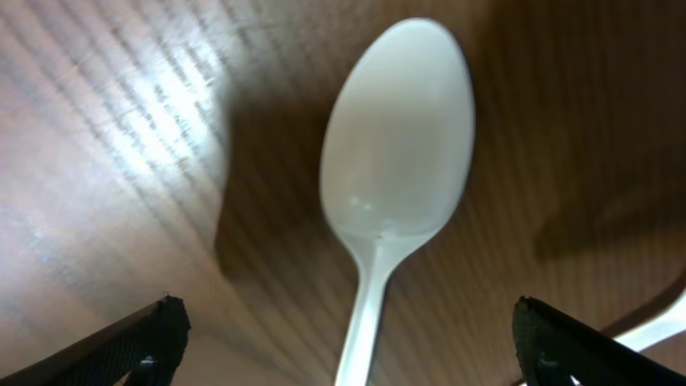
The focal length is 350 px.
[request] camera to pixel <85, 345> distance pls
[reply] 6.6 cm
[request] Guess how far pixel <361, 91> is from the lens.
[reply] 8.2 cm
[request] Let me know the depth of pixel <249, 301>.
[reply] 11.9 cm
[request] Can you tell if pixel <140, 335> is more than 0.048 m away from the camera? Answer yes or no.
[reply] Yes
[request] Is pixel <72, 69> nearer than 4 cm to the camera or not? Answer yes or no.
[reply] No
